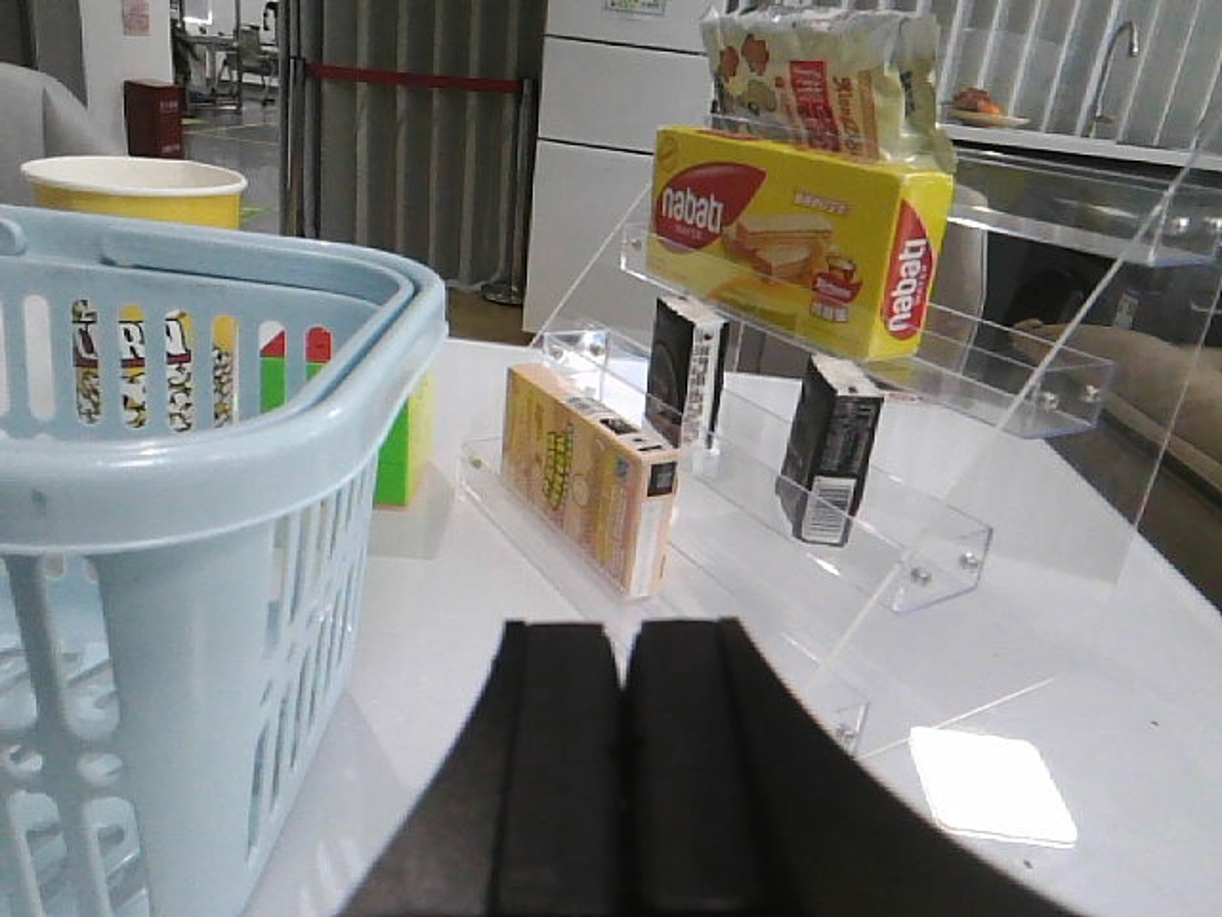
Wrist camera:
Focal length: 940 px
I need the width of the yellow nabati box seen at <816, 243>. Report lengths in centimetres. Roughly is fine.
Looks like 9 cm.

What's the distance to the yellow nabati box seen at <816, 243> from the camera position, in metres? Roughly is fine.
About 0.48 m.

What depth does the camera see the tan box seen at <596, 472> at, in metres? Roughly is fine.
The camera is 0.51 m from the tan box seen at <596, 472>.

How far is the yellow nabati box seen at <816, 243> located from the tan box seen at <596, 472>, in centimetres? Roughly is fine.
Around 16 cm, point to point.

